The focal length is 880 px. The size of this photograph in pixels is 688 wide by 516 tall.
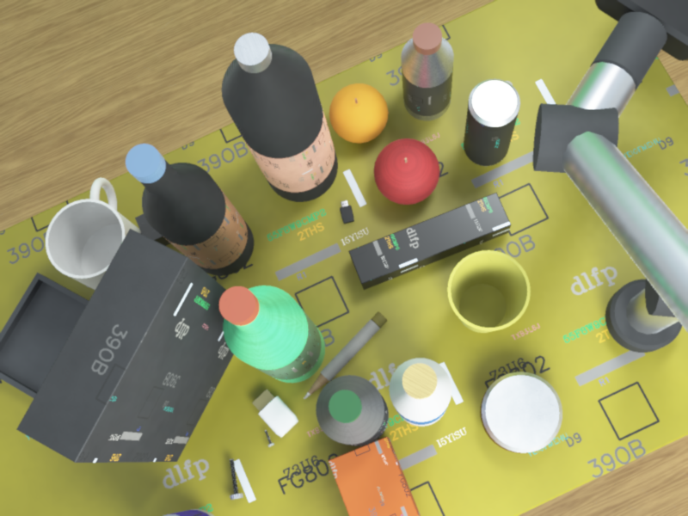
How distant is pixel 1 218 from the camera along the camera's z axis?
208.9 centimetres

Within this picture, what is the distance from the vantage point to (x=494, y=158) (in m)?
1.001

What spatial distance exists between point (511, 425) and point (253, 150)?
395 millimetres

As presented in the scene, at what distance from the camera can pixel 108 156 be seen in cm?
210.0

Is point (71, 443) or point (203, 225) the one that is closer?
point (71, 443)

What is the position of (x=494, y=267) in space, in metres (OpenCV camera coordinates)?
(0.162, 0.011, 0.938)

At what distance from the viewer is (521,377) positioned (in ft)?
3.076

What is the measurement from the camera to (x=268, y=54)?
75.0cm

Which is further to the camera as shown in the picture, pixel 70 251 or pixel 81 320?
pixel 70 251

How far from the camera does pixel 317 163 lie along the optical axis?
946 millimetres

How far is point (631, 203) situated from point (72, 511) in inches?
27.24

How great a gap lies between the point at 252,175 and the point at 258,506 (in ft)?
1.258

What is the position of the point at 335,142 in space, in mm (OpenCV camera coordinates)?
(-10, -139, 1053)

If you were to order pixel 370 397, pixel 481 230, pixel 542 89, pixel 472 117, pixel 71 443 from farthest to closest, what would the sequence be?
pixel 542 89
pixel 481 230
pixel 472 117
pixel 370 397
pixel 71 443

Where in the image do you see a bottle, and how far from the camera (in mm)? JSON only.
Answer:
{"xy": [271, 333], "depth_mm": 777}

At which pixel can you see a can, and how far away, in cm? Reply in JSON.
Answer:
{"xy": [521, 412], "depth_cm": 92.9}

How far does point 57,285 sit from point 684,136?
75.2cm

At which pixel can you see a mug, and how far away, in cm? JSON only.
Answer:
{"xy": [87, 236], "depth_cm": 104.3}

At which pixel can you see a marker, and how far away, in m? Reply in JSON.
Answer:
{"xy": [348, 352], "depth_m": 0.980}

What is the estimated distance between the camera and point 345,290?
1012mm

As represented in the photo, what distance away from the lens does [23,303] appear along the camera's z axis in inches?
40.44
